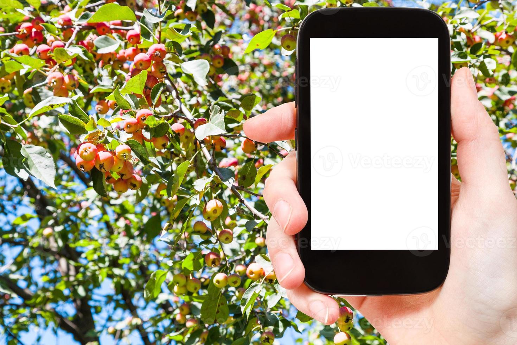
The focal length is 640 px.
Q: I'm curious how wide the black phone bezel is. I need it in millimetres.
A: approx. 64mm
Q: Measured side to side, is the smartphone larger than 40mm? Yes or no?
A: yes
Q: From the camera, how far is the black phone bezel? I need it in millimetres.
A: approx. 271mm
Q: How long does the black phone bezel measure from end to end? I need it in millimetres.
A: approx. 121mm
Q: I'm curious how long the smartphone is. I need it in millimetres.
A: approx. 123mm
